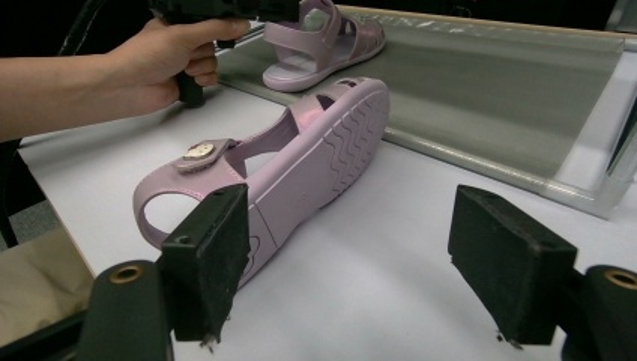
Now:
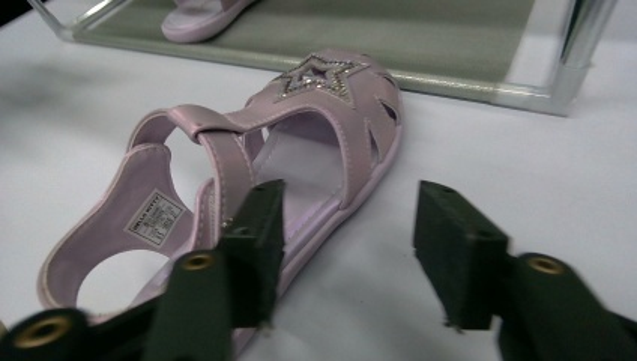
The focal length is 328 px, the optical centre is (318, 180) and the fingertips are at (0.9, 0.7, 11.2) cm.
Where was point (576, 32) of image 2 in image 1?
[622, 152]
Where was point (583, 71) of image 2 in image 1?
[626, 185]
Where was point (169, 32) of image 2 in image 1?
[268, 80]
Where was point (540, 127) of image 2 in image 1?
[582, 223]
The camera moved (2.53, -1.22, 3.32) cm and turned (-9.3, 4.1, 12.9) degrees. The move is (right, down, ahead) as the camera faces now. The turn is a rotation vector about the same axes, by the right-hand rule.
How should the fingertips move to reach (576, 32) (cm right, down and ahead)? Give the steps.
Match in image 1: (622, 152)
Lens distortion: small
Without the rotation = (622, 152) rotated by (9.3, -4.1, -12.9) degrees = (574, 37)
Shift in y = 37 - 32 = 5 px, too small to triangulate
Estimated depth ≈ 13.0 cm
Right of the camera = (x - centre x) × depth / focal length = (576 - 318) × 13.0 / 328 = 10.2 cm
Down from the camera = (y - centre y) × depth / focal length = (32 - 180) × 13.0 / 328 = -5.9 cm
Offset = (right, down, depth) - fingertips = (10.2, -5.9, 13.0) - (0.9, 0.7, 11.2) = (9.3, -6.6, 1.8) cm
If I closed now, would that point be between the fingertips? no
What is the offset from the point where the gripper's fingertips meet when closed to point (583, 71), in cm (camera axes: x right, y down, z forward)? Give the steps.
Match in image 1: (626, 185)
Lens distortion: small
Without the rotation = (626, 185) rotated by (9.3, -4.1, -12.9) degrees = (580, 69)
Shift in x = 580 - 583 = -3 px, too small to triangulate
Estimated depth ≈ 13.9 cm
Right of the camera ≈ 11.4 cm
Down from the camera ≈ -4.7 cm
Offset = (right, down, depth) - fingertips = (11.4, -4.7, 13.9) - (0.9, 0.7, 11.2) = (10.5, -5.4, 2.7) cm
If I closed now, would that point be between the fingertips? no
